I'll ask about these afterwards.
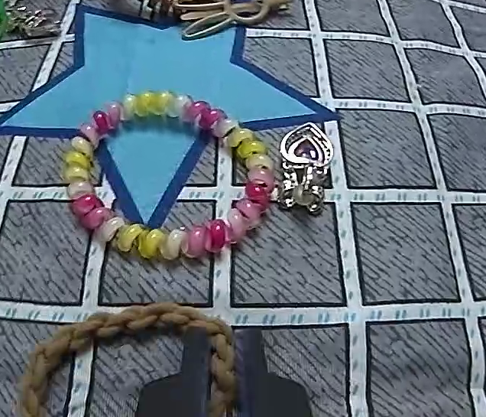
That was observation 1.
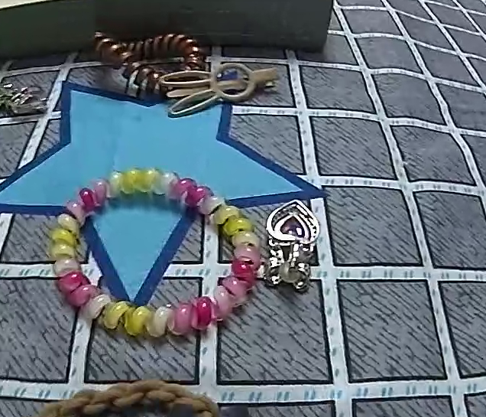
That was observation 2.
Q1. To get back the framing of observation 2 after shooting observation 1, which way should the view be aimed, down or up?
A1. Up

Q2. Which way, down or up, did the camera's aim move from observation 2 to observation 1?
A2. Down

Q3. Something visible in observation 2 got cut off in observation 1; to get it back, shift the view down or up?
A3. Up

